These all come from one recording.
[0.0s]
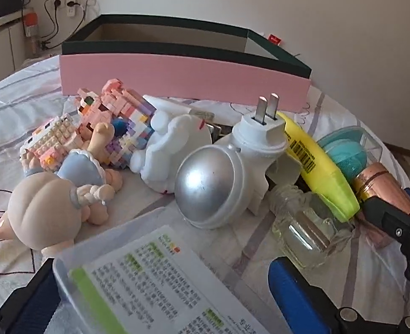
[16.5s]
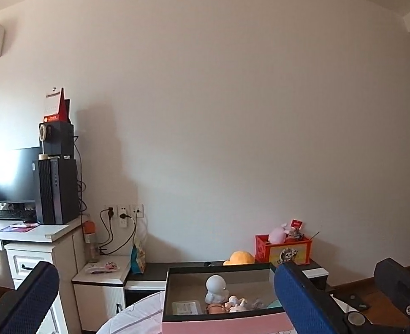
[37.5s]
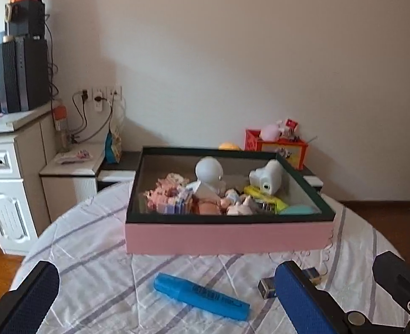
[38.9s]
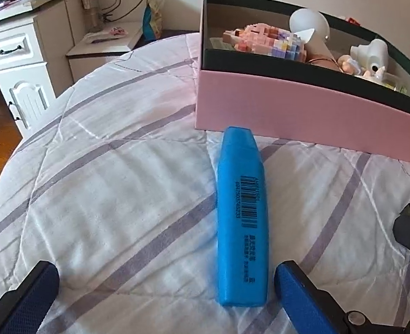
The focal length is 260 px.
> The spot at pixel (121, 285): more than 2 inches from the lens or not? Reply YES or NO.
YES
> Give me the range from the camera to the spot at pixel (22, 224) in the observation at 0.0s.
The camera is separated from the spot at pixel (22, 224) in the observation at 0.0s by 3.7 inches.
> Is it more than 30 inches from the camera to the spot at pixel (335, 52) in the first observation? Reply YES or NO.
YES
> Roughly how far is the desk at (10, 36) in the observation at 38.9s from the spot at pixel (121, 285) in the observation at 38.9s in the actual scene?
Measured in 3D, the distance from the desk at (10, 36) in the observation at 38.9s to the spot at pixel (121, 285) in the observation at 38.9s is 41.1 inches.
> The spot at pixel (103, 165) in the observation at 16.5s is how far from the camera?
The spot at pixel (103, 165) in the observation at 16.5s has a depth from the camera of 62.8 inches.
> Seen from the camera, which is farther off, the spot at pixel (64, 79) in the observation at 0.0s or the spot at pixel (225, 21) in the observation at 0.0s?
Depth comparison of the spot at pixel (64, 79) in the observation at 0.0s and the spot at pixel (225, 21) in the observation at 0.0s: the farther is the spot at pixel (225, 21) in the observation at 0.0s.
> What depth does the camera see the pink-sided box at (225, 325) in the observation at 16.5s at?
The camera is separated from the pink-sided box at (225, 325) in the observation at 16.5s by 16.2 inches.
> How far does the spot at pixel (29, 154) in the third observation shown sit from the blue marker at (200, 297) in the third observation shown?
The straight-line distance between the blue marker at (200, 297) in the third observation shown and the spot at pixel (29, 154) in the third observation shown is 43.3 inches.
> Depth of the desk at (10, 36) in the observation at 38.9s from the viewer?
Looking through the camera, the desk at (10, 36) in the observation at 38.9s is about 26.6 inches away.
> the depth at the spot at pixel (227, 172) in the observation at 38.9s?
Measured from the camera, the spot at pixel (227, 172) in the observation at 38.9s is 5.3 inches away.
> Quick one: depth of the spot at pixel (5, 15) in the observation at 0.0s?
From where the picture was taken, the spot at pixel (5, 15) in the observation at 0.0s is about 31.7 inches away.
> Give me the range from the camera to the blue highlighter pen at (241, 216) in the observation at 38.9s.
The estimated depth of the blue highlighter pen at (241, 216) in the observation at 38.9s from the camera is 4.7 inches.
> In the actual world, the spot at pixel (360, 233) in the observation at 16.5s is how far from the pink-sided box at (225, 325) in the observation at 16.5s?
As the crow flies, the spot at pixel (360, 233) in the observation at 16.5s to the pink-sided box at (225, 325) in the observation at 16.5s is 73.3 inches.
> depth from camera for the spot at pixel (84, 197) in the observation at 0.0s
In camera coordinates, the spot at pixel (84, 197) in the observation at 0.0s has a depth of 4.5 inches.
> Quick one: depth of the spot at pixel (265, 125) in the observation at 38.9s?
From where the picture was taken, the spot at pixel (265, 125) in the observation at 38.9s is about 7.0 inches away.
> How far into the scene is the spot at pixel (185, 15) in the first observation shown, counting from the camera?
Seen from the camera, the spot at pixel (185, 15) in the first observation shown lies at a depth of 49.9 inches.
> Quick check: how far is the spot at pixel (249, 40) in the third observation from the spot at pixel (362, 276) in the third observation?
The straight-line distance between the spot at pixel (249, 40) in the third observation and the spot at pixel (362, 276) in the third observation is 55.1 inches.
